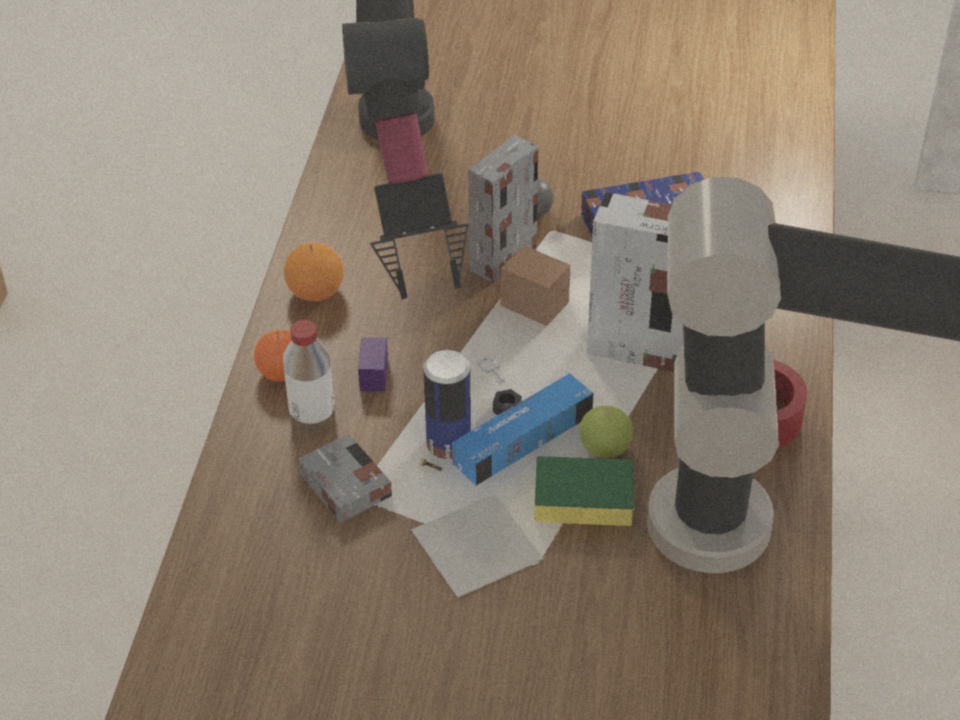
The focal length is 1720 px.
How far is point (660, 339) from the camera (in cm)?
207.9
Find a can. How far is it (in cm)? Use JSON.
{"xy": [446, 401], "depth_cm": 193.6}
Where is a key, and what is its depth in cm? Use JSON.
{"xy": [490, 365], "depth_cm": 211.7}
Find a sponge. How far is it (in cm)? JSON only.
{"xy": [584, 491], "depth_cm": 192.7}
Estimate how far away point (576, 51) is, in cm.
260.6
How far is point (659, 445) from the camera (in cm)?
202.4
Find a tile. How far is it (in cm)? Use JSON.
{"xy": [476, 545], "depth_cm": 191.4}
